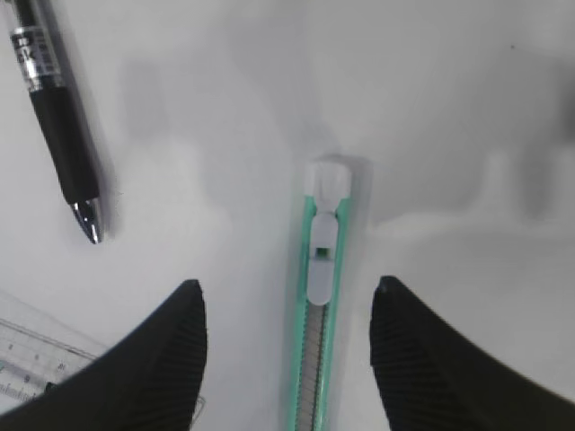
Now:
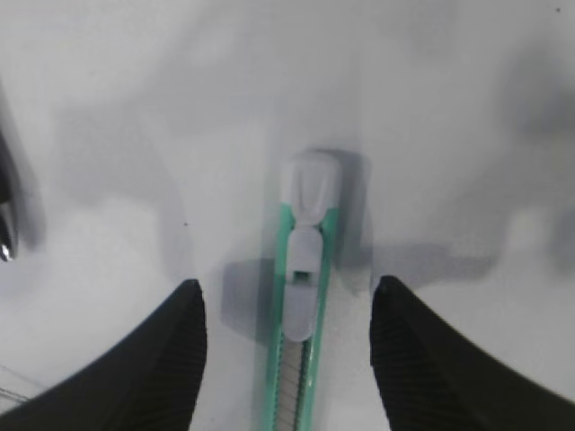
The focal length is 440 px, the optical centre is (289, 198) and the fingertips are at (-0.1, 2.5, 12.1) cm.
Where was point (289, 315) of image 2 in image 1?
[312, 284]
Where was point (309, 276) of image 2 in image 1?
[328, 251]
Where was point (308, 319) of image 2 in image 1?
[327, 287]
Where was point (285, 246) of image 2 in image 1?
[308, 229]
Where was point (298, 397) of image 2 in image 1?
[319, 355]
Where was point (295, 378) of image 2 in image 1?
[316, 339]
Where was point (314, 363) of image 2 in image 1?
[332, 327]
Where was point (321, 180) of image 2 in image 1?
[336, 176]
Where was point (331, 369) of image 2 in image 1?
[346, 336]
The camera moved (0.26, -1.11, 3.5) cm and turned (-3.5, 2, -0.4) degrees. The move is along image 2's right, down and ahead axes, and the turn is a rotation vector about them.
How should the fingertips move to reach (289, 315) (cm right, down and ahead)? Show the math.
In image 1: (312, 284)
Lens distortion: small
Corrected for the turn = (312, 284) rotated by (3.5, -2, 0.4) degrees = (296, 256)
Disparity in y = 256 - 315 = -59 px
Pixels from centre = 256 - 198 = 58 px
Depth = (focal length * move down - pixels from centre * move ahead) / disparity = (440 * (-1.11) - 58 * 3.5) / (-59) = (-488.4 - 203) / (-59) = -691.4 / (-59) = 11.7 cm
Right of the camera = (x - centre x) * depth / focal length = (289 - 289) * 11.7 / 440 = 0.0 cm
Down from the camera = (y - centre y) * depth / focal length = (315 - 198) * 11.7 / 440 = 3.1 cm
From the fingertips = (right, down, depth) - fingertips = (0.0, 3.1, 11.7) - (-0.1, 2.5, 12.1) = (0.1, 0.6, -0.4) cm
Between the fingers? yes
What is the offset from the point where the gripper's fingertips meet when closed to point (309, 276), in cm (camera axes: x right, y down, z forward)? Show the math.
In image 1: (328, 251)
Lens distortion: small
Corrected for the turn = (328, 251) rotated by (3.5, -2, 0.4) degrees = (312, 224)
Disparity in y = 224 - 276 = -52 px
Pixels from centre = 224 - 198 = 26 px
Depth = (focal length * move down - pixels from centre * move ahead) / disparity = (440 * (-1.11) - 26 * 3.5) / (-52) = (-488.4 - 91) / (-52) = -579.4 / (-52) = 11.1 cm
Right of the camera = (x - centre x) * depth / focal length = (309 - 289) * 11.1 / 440 = 0.5 cm
Down from the camera = (y - centre y) * depth / focal length = (276 - 198) * 11.1 / 440 = 2.0 cm
From the fingertips = (right, down, depth) - fingertips = (0.5, 2.0, 11.1) - (-0.1, 2.5, 12.1) = (0.6, -0.5, -1.0) cm
Between the fingers? yes
